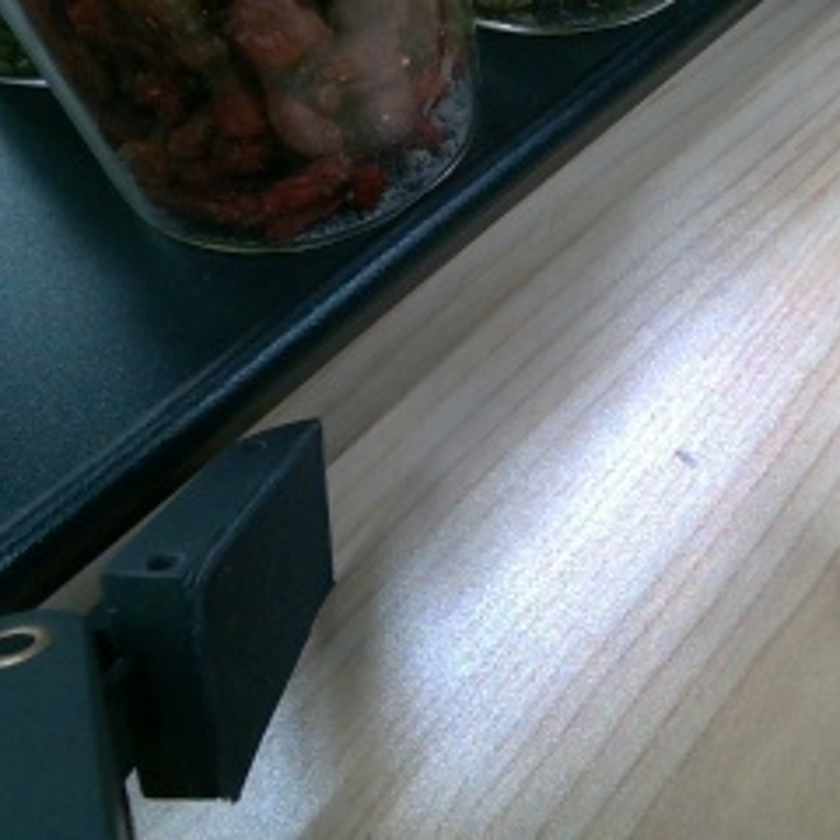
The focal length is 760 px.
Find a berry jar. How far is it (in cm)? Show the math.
Pixel: (267, 113)
Edge pixels: (78, 126), (470, 126)
Size in pixels = 470 - 78 = 392 px
Physical size ≈ 5.8 cm
Distance = focal length × physical size / size in pixels = 760 × 5.8 / 392 = 11.2 cm
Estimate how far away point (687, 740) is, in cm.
9.5
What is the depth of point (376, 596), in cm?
10.6
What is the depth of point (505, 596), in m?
0.10
